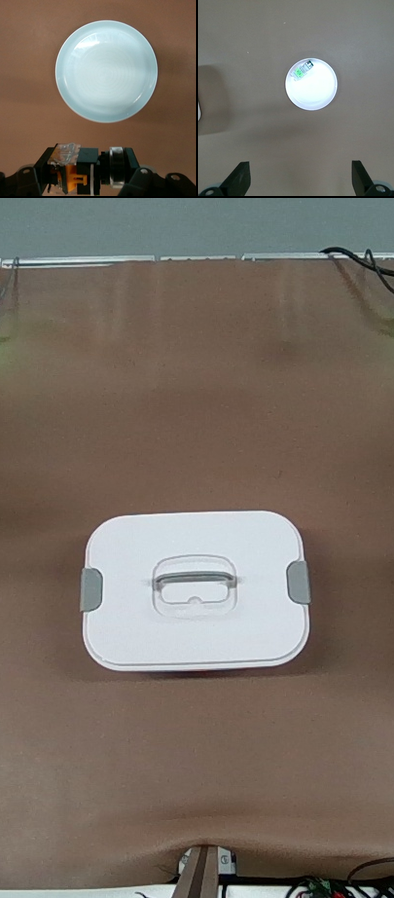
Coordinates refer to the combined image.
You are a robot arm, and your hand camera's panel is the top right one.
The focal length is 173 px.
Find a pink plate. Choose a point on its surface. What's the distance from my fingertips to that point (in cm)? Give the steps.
Where the fingertips would meet: pixel (301, 164), depth ≈ 16.4 cm
Pink plate: pixel (311, 84), depth ≈ 63.1 cm
Forward = object depth - fingertip depth = 63.1 - 16.4 = 46.7 cm
Right of the fingertips ≈ 0.8 cm
Down from the fingertips ≈ -12.2 cm
Total distance = √(forward² + right² + down²) = √(46.7² + 0.8² + (-12.2)²) = 48.3 cm
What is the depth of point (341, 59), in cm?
61.9
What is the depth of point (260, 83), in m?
0.636
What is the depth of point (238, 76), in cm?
63.4
